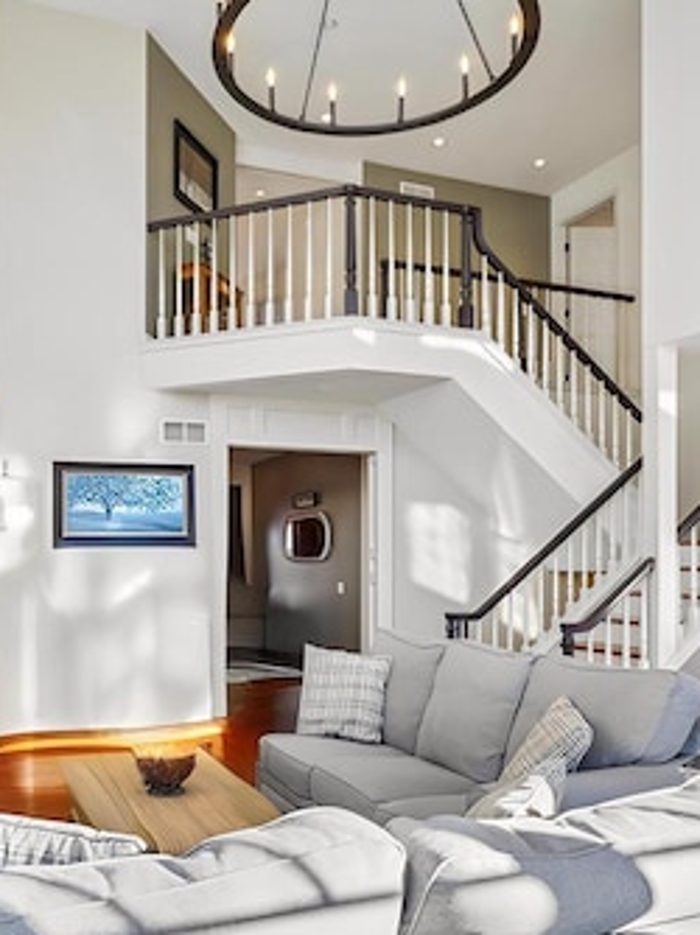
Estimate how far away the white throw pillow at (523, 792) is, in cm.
209.6
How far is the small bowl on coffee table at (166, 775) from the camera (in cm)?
347.1
